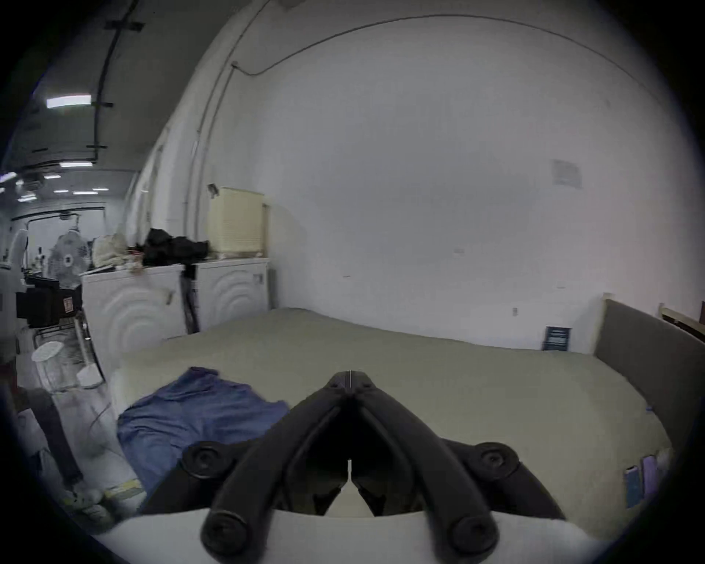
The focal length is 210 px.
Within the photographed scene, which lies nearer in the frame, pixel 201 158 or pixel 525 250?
pixel 525 250

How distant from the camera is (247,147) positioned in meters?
1.64

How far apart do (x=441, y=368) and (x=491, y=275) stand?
1.806 ft

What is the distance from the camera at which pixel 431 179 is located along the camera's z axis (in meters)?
0.99

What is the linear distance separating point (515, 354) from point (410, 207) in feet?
3.09

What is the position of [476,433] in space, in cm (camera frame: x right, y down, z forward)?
(31.2, 38.0, 37.3)

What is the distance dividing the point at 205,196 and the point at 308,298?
57.74 inches

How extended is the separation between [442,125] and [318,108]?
3.201 feet

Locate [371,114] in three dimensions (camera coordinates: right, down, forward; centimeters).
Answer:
(12.5, -110.9, 107.8)

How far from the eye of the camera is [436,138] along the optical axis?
93.5 centimetres

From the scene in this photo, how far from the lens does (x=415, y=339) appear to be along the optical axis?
100.7 centimetres

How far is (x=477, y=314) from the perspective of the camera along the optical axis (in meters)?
0.96

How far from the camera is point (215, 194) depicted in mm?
1176

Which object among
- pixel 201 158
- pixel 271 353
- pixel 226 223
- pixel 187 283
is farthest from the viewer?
pixel 201 158

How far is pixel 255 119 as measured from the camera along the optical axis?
1.57 metres

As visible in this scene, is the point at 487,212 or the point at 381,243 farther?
the point at 381,243

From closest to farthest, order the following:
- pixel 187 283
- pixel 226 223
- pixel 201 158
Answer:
pixel 187 283, pixel 226 223, pixel 201 158

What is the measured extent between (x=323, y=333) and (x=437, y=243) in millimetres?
755

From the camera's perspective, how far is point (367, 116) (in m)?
1.09

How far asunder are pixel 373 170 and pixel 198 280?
1190 millimetres

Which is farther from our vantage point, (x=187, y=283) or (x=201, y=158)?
(x=201, y=158)

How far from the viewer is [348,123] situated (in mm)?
1159

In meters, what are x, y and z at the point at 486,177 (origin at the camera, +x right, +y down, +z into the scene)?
(0.698, -0.548, 0.849)
